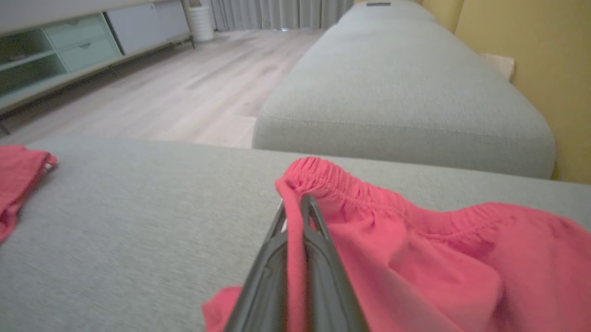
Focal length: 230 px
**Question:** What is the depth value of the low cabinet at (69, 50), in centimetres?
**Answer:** 148.4 cm

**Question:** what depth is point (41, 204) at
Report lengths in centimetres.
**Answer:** 22.6 cm

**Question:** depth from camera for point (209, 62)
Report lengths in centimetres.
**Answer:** 206.9 cm

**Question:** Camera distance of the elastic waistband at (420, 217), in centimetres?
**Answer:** 15.8 cm

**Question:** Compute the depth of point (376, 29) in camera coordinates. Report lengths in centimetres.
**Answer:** 83.6 cm

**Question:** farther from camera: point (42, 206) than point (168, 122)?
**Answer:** No

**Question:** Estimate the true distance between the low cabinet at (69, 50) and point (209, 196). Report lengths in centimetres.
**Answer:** 216.6 cm

